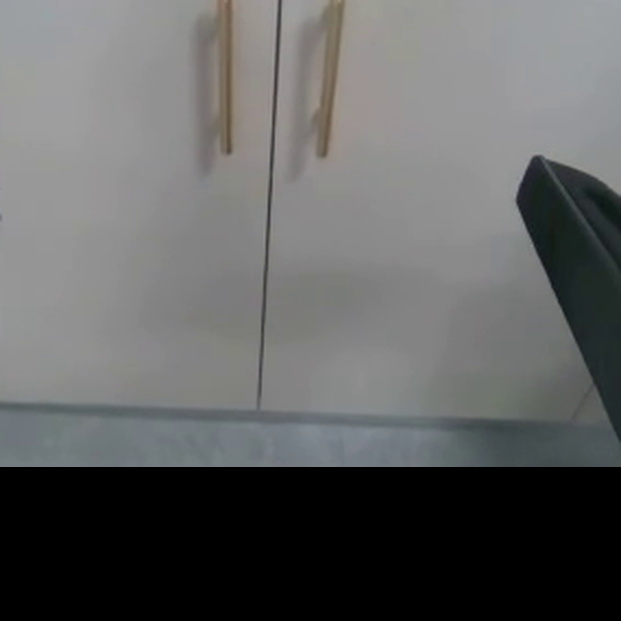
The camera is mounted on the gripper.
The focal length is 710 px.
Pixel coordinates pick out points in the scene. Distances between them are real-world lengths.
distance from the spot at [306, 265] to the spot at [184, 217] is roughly 0.138 meters
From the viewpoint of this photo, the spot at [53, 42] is 0.531 meters away.
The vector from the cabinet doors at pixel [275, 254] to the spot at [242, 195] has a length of 0.088 meters.
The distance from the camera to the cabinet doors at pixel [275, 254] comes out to 0.719 meters.
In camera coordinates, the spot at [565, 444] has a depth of 1.051 meters.
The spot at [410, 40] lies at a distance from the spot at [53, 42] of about 0.276 meters.
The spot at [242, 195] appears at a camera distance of 0.658 meters.
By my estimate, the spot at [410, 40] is 0.551 meters from the camera.
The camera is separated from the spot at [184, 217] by 0.675 meters.
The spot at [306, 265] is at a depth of 0.732 meters.
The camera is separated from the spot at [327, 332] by 0.815 meters.
